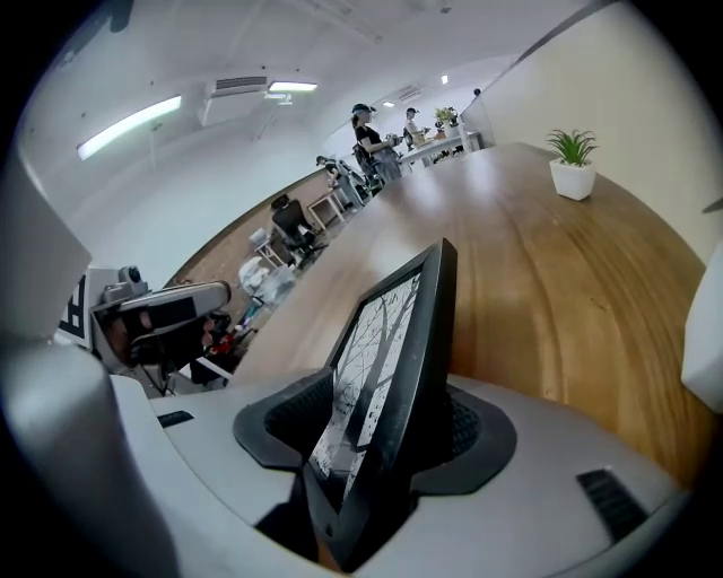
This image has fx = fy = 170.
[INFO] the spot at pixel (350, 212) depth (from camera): 4.17 meters
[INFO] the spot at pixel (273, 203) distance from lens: 2.09 meters
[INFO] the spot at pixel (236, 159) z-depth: 2.32 meters
